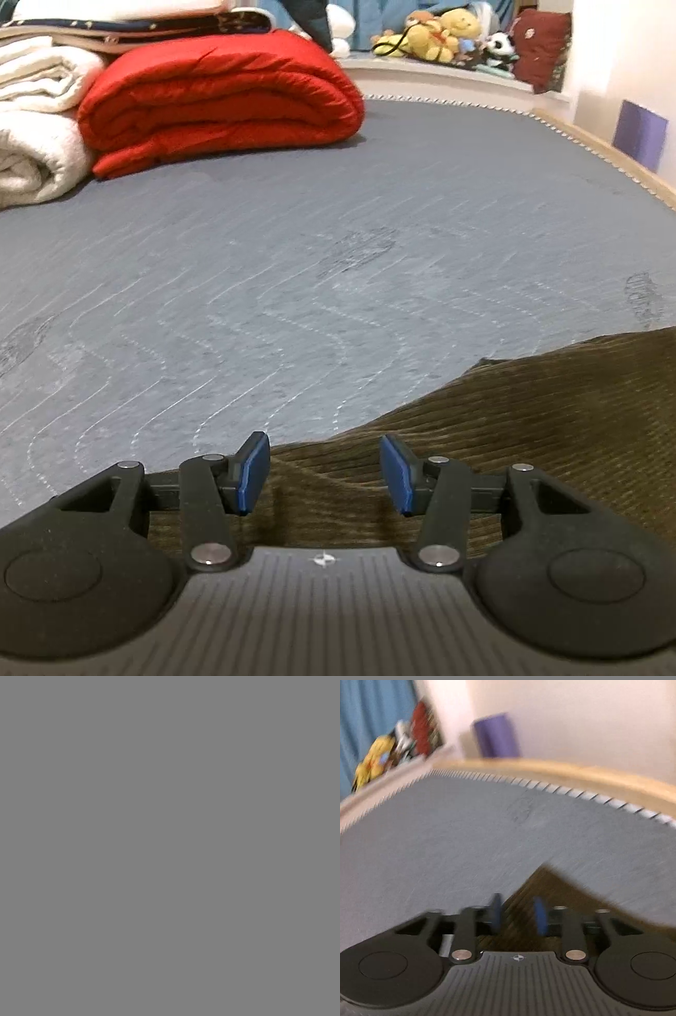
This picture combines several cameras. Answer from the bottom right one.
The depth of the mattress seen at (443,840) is 0.355 m.
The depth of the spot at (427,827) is 0.422 m.
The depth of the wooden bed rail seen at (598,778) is 0.333 m.
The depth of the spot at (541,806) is 0.362 m.
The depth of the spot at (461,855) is 0.303 m.
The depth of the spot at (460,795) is 0.530 m.
